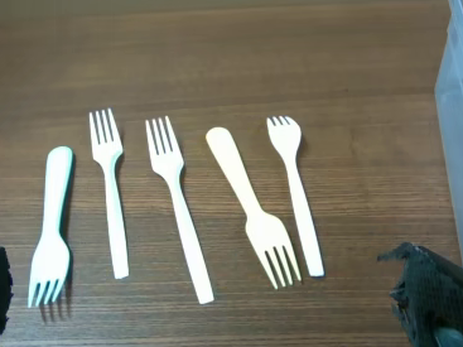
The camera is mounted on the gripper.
Prompt: Give the depth of the white fork near (107, 145) relative to the camera.
Response: about 375 millimeters

Prompt: Project the fingertip-to-pale handle near (220, 138) vector onto the approach axis: how long is it?
Response: about 255 millimeters

Prompt: left/right distance from the fingertips to the pale handle near (220, 138)
Response: 11 millimeters right

Prompt: distance left right from fingers to the white fork near (107, 145)?
Response: 92 millimeters left

